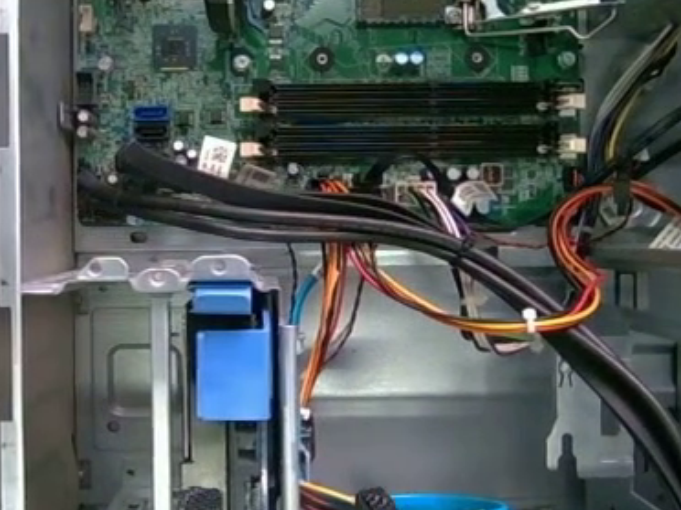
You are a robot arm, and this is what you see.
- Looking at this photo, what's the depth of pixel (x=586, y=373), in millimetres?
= 279
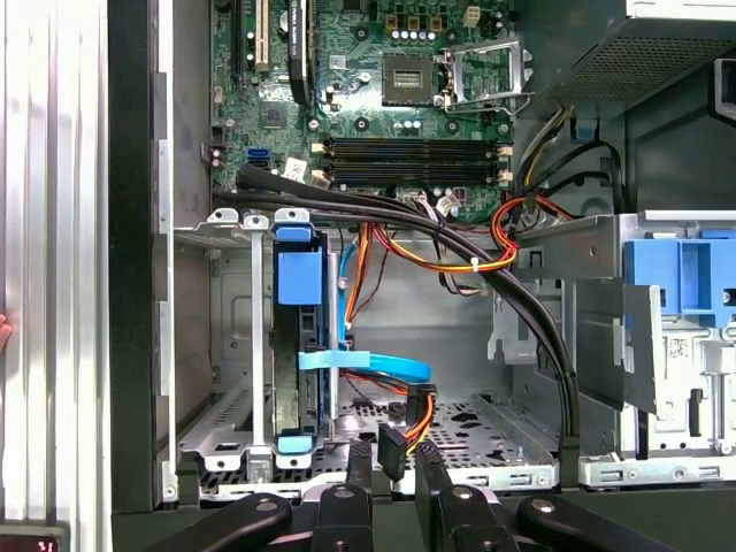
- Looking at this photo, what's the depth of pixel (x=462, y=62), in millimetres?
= 376
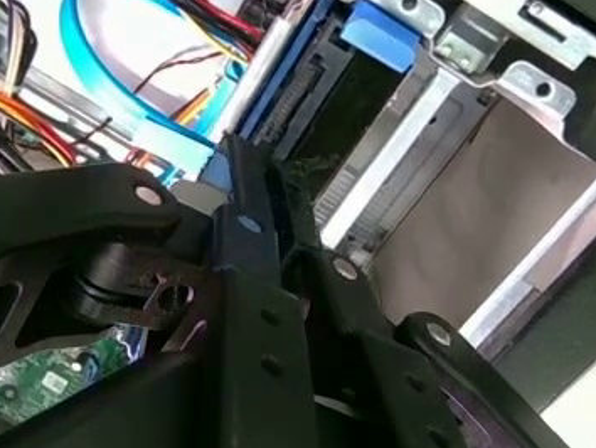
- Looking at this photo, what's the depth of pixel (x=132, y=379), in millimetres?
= 79
